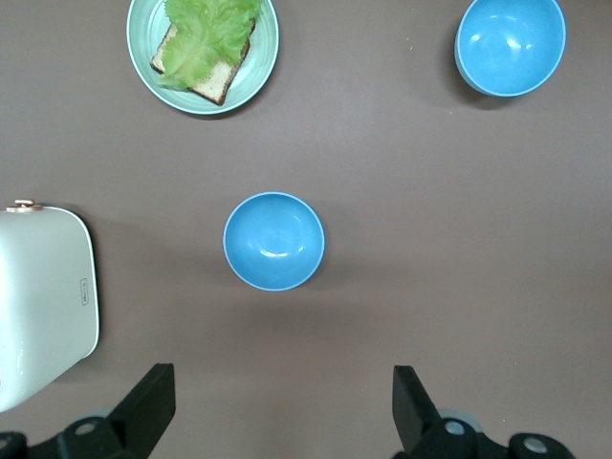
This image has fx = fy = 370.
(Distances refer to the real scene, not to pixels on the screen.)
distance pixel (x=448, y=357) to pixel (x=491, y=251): 176 millimeters
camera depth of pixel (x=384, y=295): 559 millimeters
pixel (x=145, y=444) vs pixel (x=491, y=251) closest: Pixel (x=145, y=444)
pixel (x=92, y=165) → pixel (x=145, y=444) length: 507 millimeters
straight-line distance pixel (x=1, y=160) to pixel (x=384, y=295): 591 millimeters
